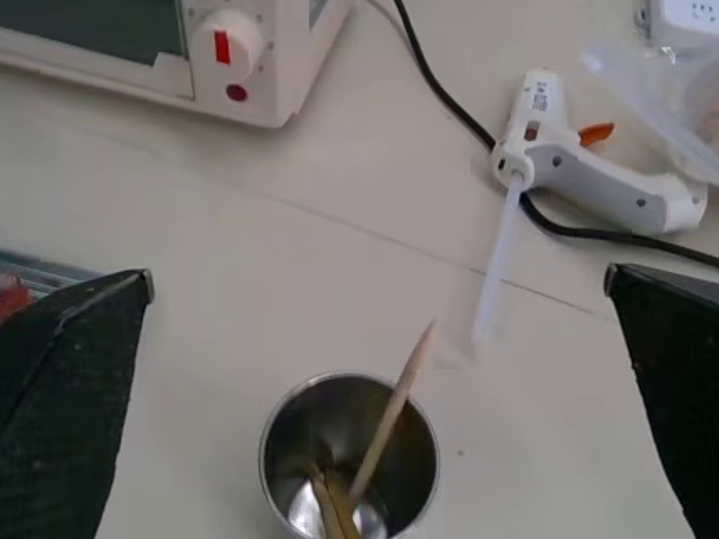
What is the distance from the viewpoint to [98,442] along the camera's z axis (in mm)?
81

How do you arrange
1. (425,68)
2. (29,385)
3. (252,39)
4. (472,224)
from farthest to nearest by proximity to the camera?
(425,68) > (472,224) > (252,39) > (29,385)

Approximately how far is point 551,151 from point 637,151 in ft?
0.26

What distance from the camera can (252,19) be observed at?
33.3 cm

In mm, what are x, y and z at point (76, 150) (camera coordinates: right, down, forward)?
(-179, -76, 415)

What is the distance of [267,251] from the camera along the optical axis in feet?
1.23

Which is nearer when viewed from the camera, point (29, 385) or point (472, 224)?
point (29, 385)

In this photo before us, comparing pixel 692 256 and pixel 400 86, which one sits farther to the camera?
pixel 400 86

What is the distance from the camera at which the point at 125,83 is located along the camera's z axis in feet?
1.31

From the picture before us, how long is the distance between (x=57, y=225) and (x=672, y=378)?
36.3cm

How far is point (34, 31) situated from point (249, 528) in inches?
12.46

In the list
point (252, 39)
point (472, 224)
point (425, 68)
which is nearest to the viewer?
point (252, 39)

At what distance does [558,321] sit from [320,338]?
0.420ft

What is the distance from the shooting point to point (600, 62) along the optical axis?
0.35 metres

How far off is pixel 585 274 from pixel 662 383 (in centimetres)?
30.2

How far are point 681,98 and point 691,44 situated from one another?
158 mm

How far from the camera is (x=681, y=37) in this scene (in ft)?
1.60

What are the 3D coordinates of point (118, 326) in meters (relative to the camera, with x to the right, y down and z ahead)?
(-0.032, 0.007, 0.087)

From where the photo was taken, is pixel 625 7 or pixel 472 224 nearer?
pixel 472 224

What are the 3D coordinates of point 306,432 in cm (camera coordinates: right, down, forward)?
(-2.0, 6.0, 25.1)

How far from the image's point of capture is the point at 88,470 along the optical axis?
7.8 cm

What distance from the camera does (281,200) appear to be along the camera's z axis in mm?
399

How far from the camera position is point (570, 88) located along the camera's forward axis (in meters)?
0.47
